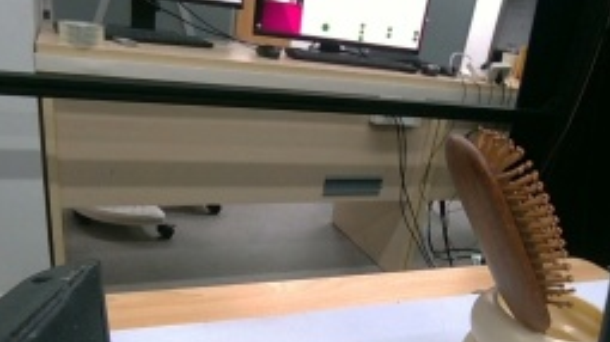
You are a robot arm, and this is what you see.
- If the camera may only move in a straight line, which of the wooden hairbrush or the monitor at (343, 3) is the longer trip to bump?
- the monitor
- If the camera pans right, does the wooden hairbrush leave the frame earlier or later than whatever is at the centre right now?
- later
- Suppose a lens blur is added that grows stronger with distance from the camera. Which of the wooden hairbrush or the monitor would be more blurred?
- the monitor
